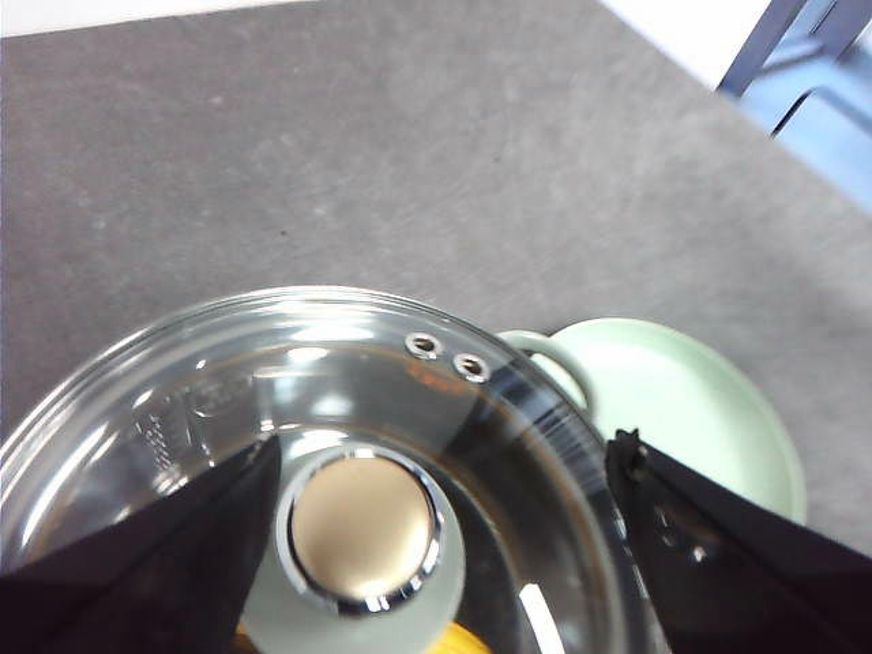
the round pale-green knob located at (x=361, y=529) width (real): 4.0 centimetres
